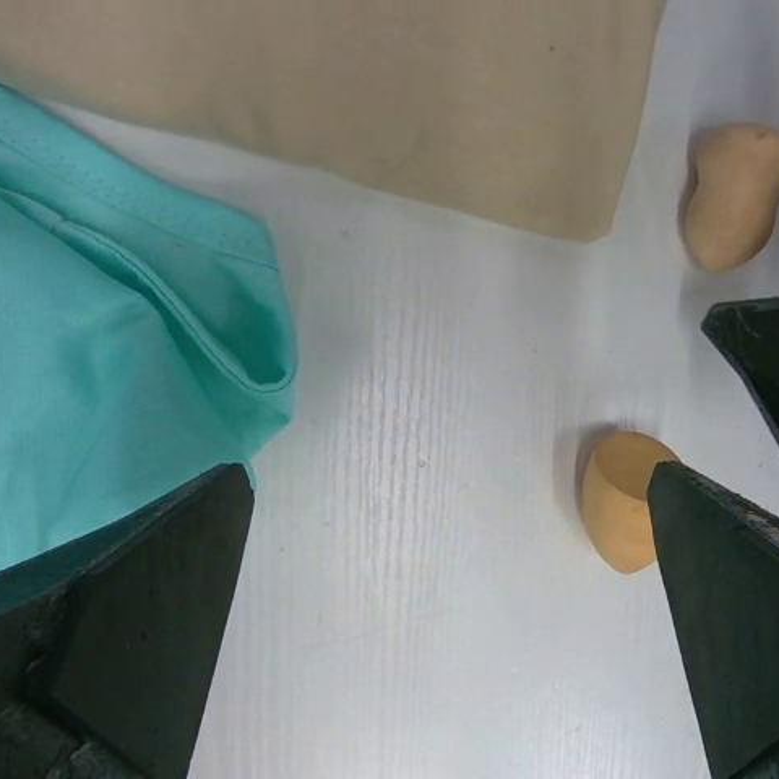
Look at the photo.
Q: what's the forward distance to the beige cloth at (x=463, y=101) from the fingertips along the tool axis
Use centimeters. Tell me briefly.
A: About 13.4 cm along the axis.
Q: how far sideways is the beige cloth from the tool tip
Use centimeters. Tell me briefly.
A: Close to 0.5 cm to the right.
